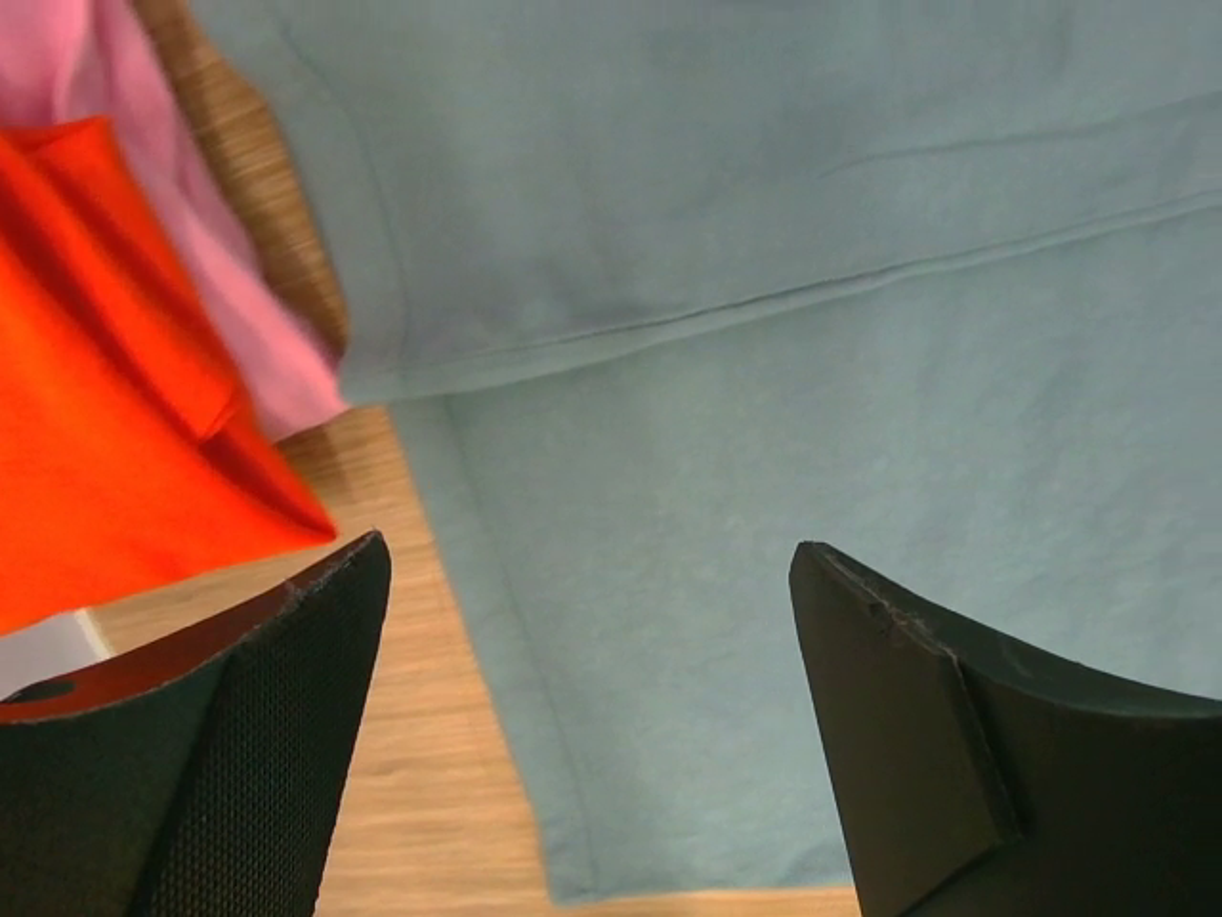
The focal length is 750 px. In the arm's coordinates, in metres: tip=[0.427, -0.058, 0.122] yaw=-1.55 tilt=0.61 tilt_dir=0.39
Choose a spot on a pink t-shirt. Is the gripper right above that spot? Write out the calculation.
Pink t-shirt: at (79, 58)
Spot straight below the gripper: (677, 420)
Error right in the picture ≈ -0.154 m
Error up in the picture ≈ 0.104 m
Picture right, in the arm's axes = (cos(yaw), sin(yaw)) = (cos(-1.55), sin(-1.55)) = (0.021, -1.000)
Picture up, in the arm's axes = (-sin(yaw), cos(yaw)) = (1.000, 0.021)
Move = error right * picture right + error up * picture up = -0.154 * (0.021, -1.000) + 0.104 * (1.000, 0.021) = (0.101, 0.156) m
Goal = tip + move = (0.427, -0.058) + (0.101, 0.156) = (0.528, 0.098) m
Length of the move = sqrt(0.101^2 + 0.156^2) = 0.186 m
Lined up (within 0.02 m)? 0.186 >= 0.02, so no
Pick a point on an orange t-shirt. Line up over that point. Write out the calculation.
Orange t-shirt: at (142, 478)
Spot straight below the gripper: (677, 420)
Error right in the picture ≈ -0.143 m
Error up in the picture ≈ -0.007 m
Picture right, in the arm's axes = (cos(yaw), sin(yaw)) = (cos(-1.55), sin(-1.55)) = (0.021, -1.000)
Picture up, in the arm's axes = (-sin(yaw), cos(yaw)) = (1.000, 0.021)
Move = error right * picture right + error up * picture up = -0.143 * (0.021, -1.000) + (-0.007) * (1.000, 0.021) = (-0.010, 0.143) m
Goal = tip + move = (0.427, -0.058) + (-0.010, 0.143) = (0.417, 0.085) m
Length of the move = sqrt((-0.010)^2 + 0.143^2) = 0.143 m
Lined up before the move (within 0.02 m)? 0.143 >= 0.02, so no
